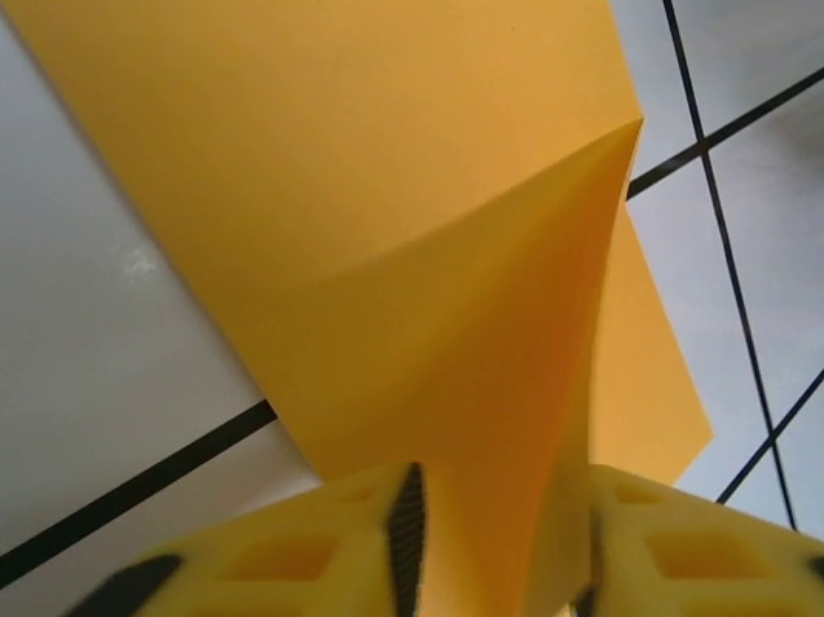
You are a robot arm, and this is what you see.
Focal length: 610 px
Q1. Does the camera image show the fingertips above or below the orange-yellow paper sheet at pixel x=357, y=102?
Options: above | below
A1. below

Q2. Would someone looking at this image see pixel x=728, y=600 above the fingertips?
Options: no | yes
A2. no

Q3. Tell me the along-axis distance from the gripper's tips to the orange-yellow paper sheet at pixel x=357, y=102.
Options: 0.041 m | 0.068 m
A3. 0.041 m

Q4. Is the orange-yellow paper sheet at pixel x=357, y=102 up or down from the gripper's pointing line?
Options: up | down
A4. up

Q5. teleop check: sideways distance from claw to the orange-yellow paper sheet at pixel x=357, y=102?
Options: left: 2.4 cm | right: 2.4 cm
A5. left: 2.4 cm

